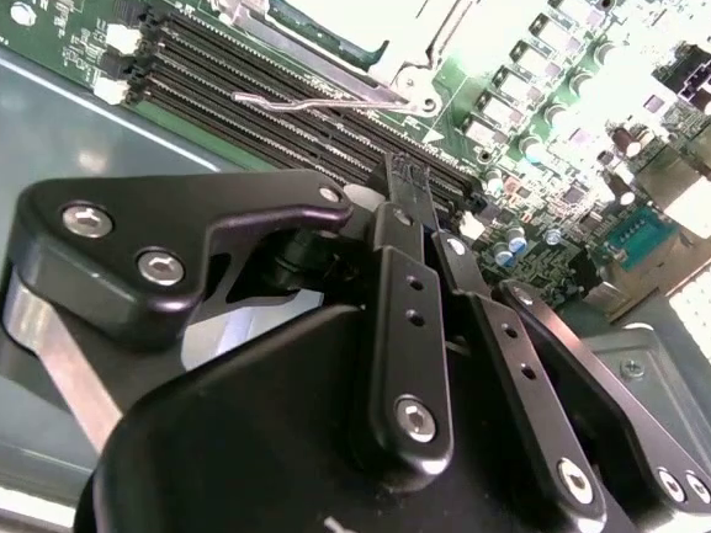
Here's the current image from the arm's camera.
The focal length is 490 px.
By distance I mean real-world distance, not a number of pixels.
| point-to-point distance point [664, 458]–point [334, 454] | 0.069 m |
| point [366, 83] distance to camera | 0.183 m |
| point [462, 500] distance from viewpoint | 0.069 m |
